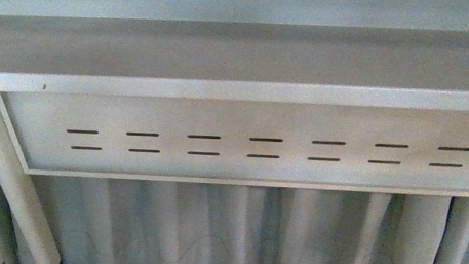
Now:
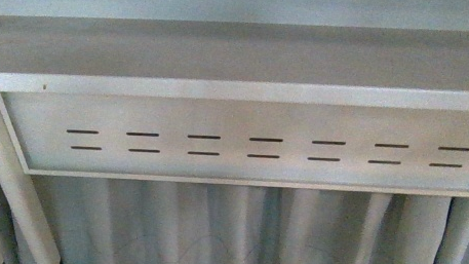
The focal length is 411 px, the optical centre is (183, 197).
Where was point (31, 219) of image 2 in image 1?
[31, 219]
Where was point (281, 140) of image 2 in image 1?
[281, 140]
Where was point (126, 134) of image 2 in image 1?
[126, 133]
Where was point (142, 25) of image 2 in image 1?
[142, 25]
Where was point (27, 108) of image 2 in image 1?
[27, 108]
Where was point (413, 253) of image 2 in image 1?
[413, 253]
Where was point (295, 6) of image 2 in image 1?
[295, 6]
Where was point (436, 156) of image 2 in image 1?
[436, 156]
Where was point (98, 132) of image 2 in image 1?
[98, 132]
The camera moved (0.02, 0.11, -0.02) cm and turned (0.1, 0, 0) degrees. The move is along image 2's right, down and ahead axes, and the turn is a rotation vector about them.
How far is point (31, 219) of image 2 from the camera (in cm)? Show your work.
In image 1: (31, 219)
Lens distortion: small
Without the rotation = (31, 219) rotated by (-0.1, 0, 0) degrees = (31, 220)
Shift in y = 220 − 219 = 1 px, too small to triangulate
Estimated depth ≈ 64.4 cm
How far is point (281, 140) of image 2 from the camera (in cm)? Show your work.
In image 1: (281, 140)
Lens distortion: small
Without the rotation = (281, 140) rotated by (-0.1, 0, 0) degrees = (281, 141)
Shift in y = 141 − 140 = 1 px, too small to triangulate
Estimated depth ≈ 53.7 cm
